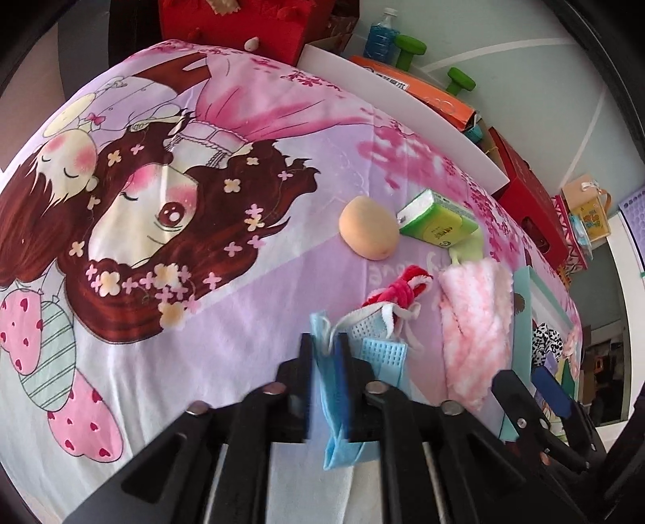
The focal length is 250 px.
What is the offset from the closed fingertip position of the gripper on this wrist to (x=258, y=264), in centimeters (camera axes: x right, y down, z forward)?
(-3.8, -4.3, 1.8)

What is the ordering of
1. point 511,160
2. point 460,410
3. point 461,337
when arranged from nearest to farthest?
point 460,410 → point 461,337 → point 511,160

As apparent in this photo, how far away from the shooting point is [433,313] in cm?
19.1

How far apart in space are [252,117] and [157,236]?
0.477 ft

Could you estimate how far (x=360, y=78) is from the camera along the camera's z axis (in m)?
0.28

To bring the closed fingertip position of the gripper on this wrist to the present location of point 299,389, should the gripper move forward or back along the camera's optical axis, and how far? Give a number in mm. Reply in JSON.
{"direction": "back", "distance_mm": 49}

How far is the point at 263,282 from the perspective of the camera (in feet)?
0.48

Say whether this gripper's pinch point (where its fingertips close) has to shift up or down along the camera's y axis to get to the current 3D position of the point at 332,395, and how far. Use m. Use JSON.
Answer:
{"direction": "down", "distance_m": 0.022}

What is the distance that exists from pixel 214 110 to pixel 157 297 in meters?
0.18

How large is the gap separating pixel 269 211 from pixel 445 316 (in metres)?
0.16

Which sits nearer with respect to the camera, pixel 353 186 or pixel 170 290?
pixel 170 290

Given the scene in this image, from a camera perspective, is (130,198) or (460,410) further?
(130,198)

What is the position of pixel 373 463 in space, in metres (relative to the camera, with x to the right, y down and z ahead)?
(0.035, 0.124, 0.129)

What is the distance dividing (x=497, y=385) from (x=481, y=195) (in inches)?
12.02

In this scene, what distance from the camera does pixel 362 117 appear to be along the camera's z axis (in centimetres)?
25.7

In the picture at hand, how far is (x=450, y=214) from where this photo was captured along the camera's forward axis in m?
0.18

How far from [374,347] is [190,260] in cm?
11.5

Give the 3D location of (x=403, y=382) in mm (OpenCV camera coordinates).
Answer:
(43, 55, 118)

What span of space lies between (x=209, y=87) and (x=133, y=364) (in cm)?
26.3

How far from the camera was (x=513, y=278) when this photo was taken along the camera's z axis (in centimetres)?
27.5

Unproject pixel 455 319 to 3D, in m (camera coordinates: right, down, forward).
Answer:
(0.112, 0.035, 0.184)

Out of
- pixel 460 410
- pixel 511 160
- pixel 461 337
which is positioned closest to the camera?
pixel 460 410

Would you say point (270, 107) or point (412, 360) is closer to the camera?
point (412, 360)

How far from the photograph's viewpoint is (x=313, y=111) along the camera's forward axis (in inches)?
8.93

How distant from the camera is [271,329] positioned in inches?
5.43

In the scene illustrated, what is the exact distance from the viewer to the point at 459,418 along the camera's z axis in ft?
0.20

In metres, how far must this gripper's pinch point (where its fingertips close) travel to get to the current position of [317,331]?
0.006
